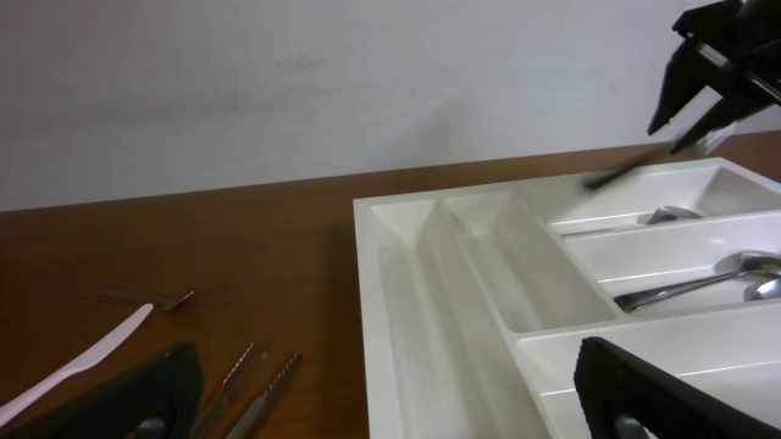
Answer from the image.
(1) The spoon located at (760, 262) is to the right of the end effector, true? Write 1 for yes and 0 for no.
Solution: 1
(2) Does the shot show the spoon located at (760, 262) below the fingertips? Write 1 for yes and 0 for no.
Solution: 0
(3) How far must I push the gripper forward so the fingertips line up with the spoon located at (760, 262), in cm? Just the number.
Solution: 23.7
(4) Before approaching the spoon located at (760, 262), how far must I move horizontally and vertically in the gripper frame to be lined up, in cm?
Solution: 33.9 to the right, then 12.1 down
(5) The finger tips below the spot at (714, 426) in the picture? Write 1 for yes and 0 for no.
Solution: 0
